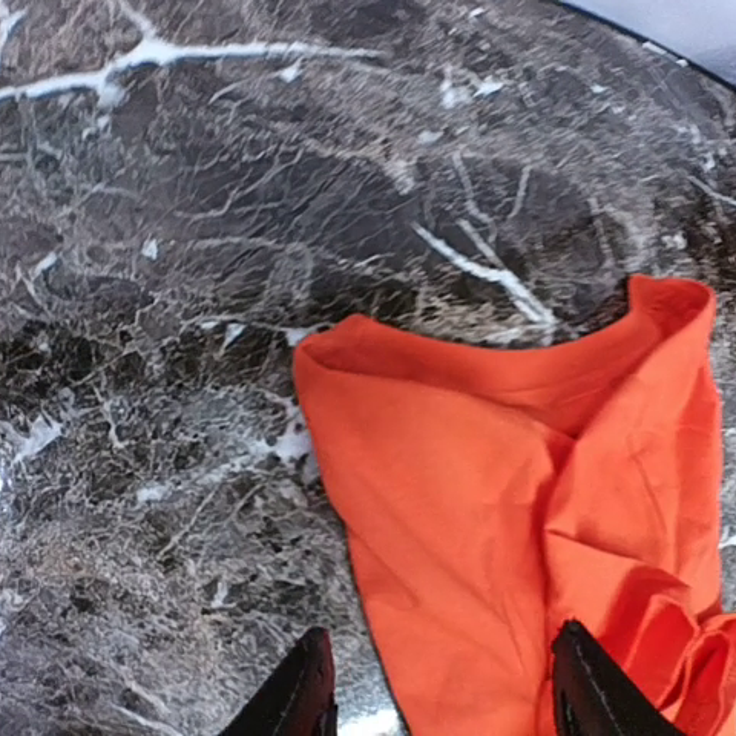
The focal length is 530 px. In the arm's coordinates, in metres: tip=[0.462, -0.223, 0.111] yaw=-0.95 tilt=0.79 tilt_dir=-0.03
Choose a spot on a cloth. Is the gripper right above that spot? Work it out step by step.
Cloth: at (519, 491)
Spot straight below the gripper: (307, 569)
Gap right in the picture ≈ 0.076 m
Gap up in the picture ≈ 0.026 m
Picture right, in the arm's axes = (cos(yaw), sin(yaw)) = (cos(-0.95), sin(-0.95)) = (0.582, -0.813)
Picture up, in the arm's axes = (-sin(yaw), cos(yaw)) = (0.813, 0.582)
Move = gap right · picture right + gap up · picture up = 0.076 · (0.582, -0.813) + 0.026 · (0.813, 0.582) = (0.065, -0.047) m
New position = tip + move = (0.462, -0.223) + (0.065, -0.047) = (0.527, -0.270) m
Length of the move = √(0.065² + (-0.047)²) = 0.080 m
Lined up (within 0.02 m)? 0.080 ≥ 0.02, so no
